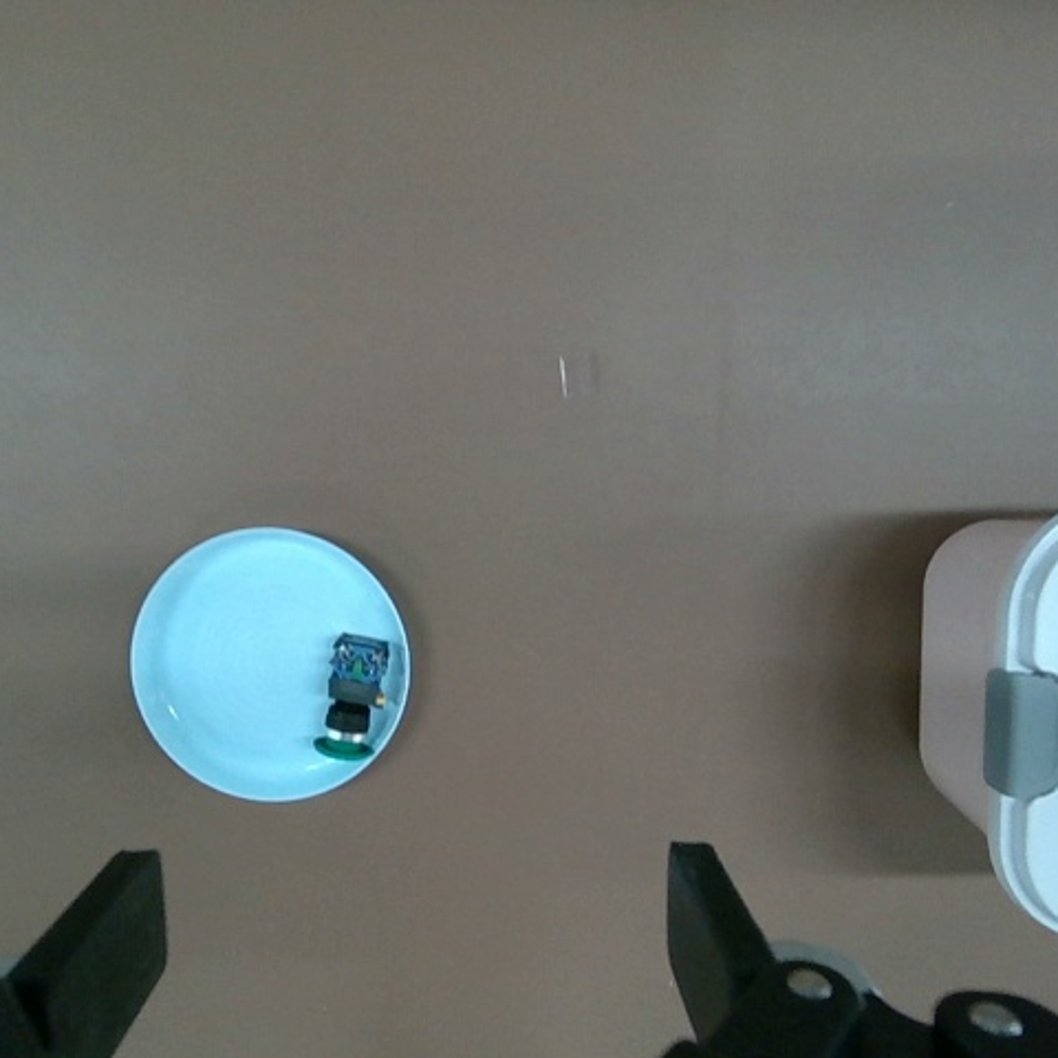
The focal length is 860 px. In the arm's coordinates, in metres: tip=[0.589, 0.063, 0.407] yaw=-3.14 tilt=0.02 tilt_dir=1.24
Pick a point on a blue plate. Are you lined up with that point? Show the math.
Blue plate: at (239, 622)
Spot straight below the gripper: (464, 565)
Gap right in the image ~ -0.152 m
Gap up in the image ~ -0.037 m
Image right, in the arm's axes = (cos(yaw), sin(yaw)) = (cos(-3.14), sin(-3.14)) = (-1.000, -0.002)
Image up, in the arm's axes = (-sin(yaw), cos(yaw)) = (0.002, -1.000)
Move = gap right * image right + gap up * image up = -0.152 * (-1.000, -0.002) + (-0.037) * (0.002, -1.000) = (0.152, 0.037) m
New position = tip + move = (0.589, 0.063) + (0.152, 0.037) = (0.741, 0.100) m
Length of the move = sqrt(0.152**2 + 0.037**2) = 0.156 m
Lined up (within 0.02 m)? 0.156 >= 0.02, so no
